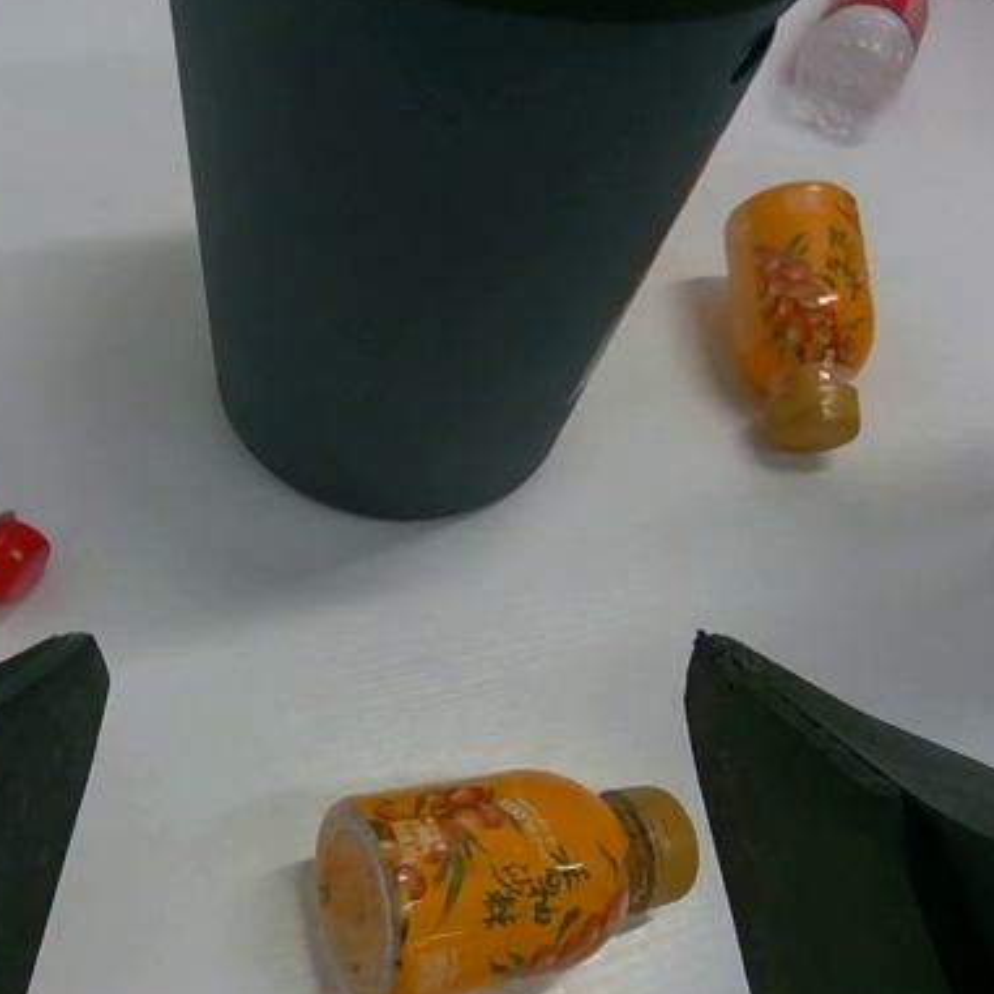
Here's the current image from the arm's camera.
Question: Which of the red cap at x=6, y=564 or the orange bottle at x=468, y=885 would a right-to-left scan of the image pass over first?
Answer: the orange bottle

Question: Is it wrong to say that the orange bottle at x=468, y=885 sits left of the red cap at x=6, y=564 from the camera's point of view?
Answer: yes

